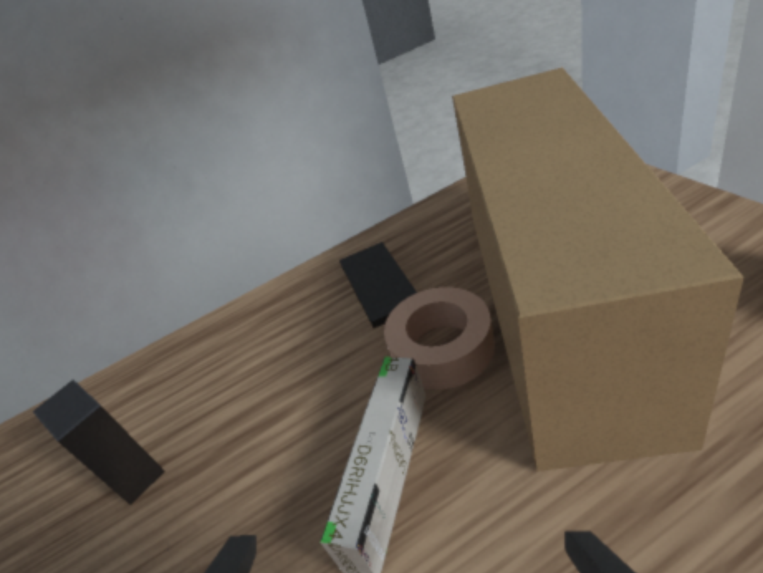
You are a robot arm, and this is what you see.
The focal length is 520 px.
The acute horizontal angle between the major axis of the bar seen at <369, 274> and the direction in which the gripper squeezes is 72°.
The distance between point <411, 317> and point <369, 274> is 3 inches.
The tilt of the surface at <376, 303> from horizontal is 0°.
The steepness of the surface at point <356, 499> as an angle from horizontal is 0°.
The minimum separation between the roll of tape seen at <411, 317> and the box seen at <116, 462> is 5 inches.
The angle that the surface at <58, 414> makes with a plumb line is 90°.
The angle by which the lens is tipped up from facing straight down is 52°.
